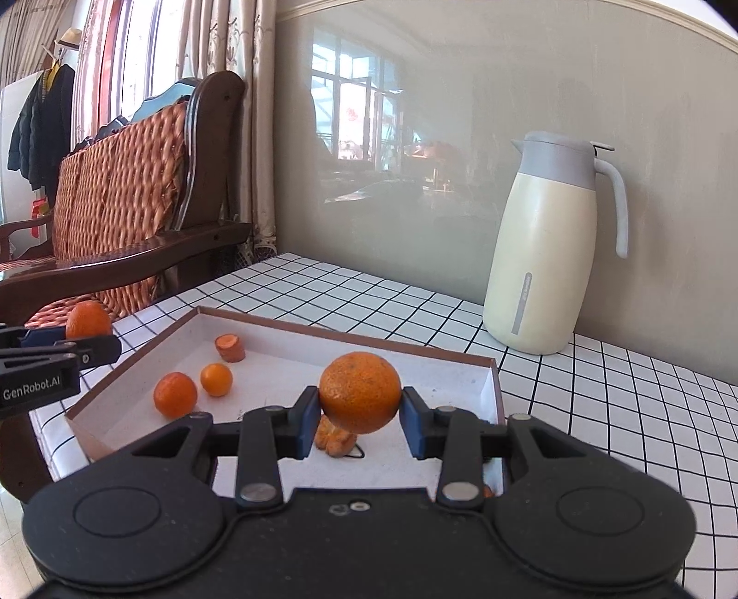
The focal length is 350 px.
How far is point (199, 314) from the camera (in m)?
0.377
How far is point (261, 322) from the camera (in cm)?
36.4
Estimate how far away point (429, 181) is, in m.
0.545
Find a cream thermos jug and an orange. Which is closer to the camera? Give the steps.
Cream thermos jug: pixel (544, 252), depth ≈ 35.3 cm
Orange: pixel (360, 385), depth ≈ 13.3 cm
Comparison: 13.3 < 35.3
Closer to the camera: orange
